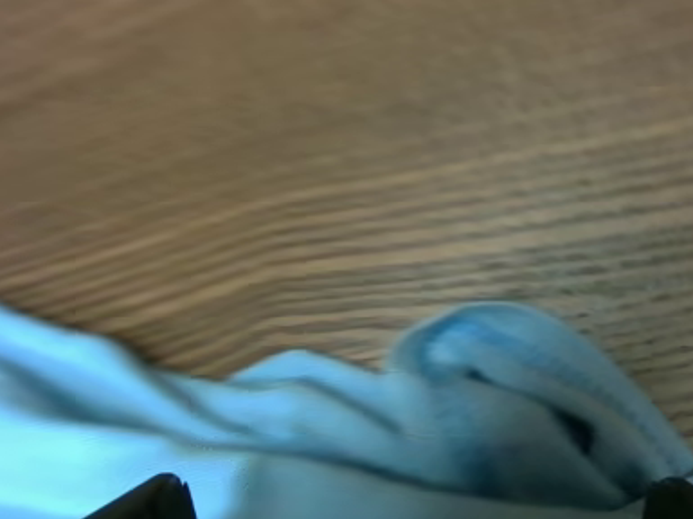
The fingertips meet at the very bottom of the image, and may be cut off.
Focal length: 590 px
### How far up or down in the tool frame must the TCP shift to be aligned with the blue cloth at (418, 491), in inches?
down: 1.0 inches

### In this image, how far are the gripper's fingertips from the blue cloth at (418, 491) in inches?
1.6 inches

